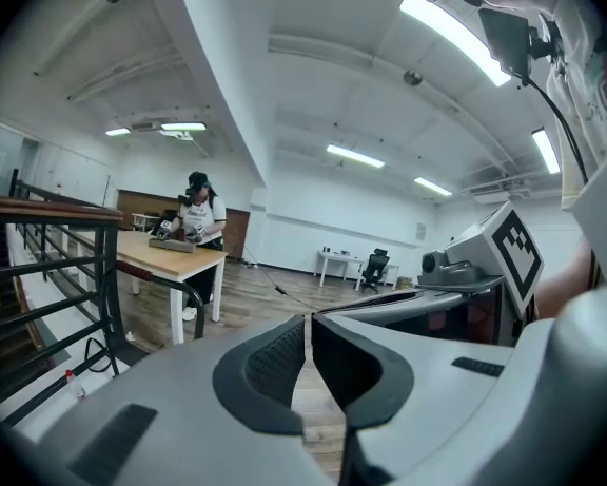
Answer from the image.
If you measured from the camera, would the surface at (x=256, y=112) or the surface at (x=325, y=180) be closer?
the surface at (x=256, y=112)
If you measured from the camera, would the surface at (x=378, y=188) or the surface at (x=427, y=156) be closer?
the surface at (x=427, y=156)
Camera-to-surface at (x=287, y=160) range? A rough figure will do. Say it as you would aloud.
four hundred thirteen centimetres
